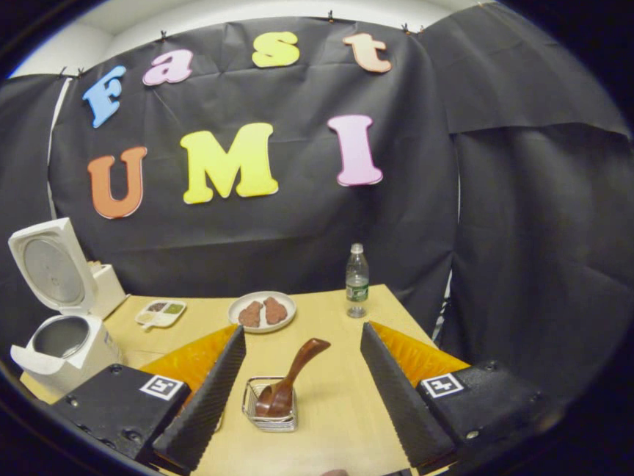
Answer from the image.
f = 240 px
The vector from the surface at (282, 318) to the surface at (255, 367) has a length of 20.0 cm.
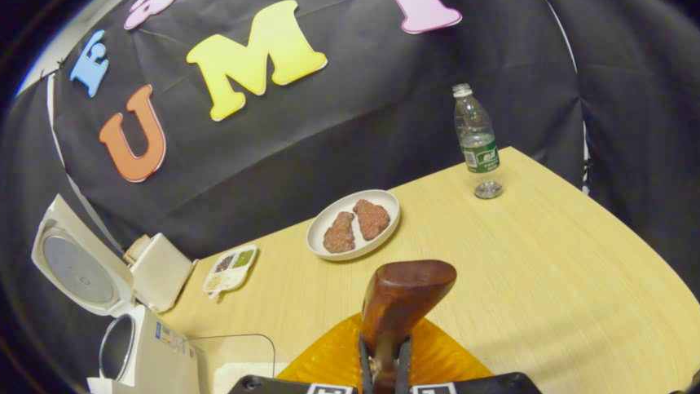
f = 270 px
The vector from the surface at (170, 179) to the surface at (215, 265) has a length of 35.3 cm.
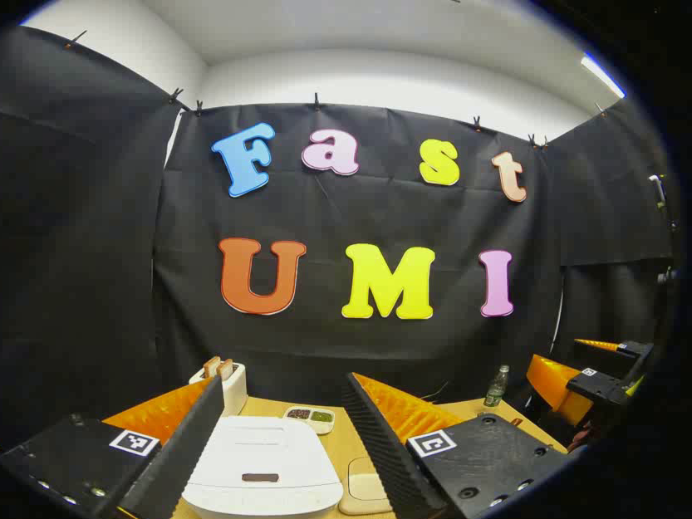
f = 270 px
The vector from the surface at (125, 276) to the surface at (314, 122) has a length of 98.9 cm.
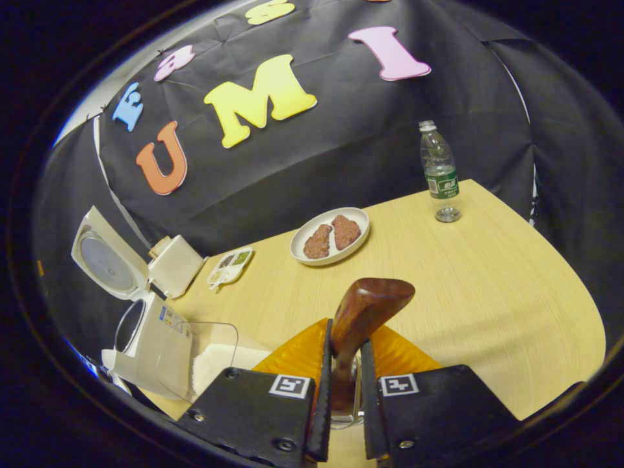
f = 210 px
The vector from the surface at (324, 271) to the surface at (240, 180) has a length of 50.2 cm.
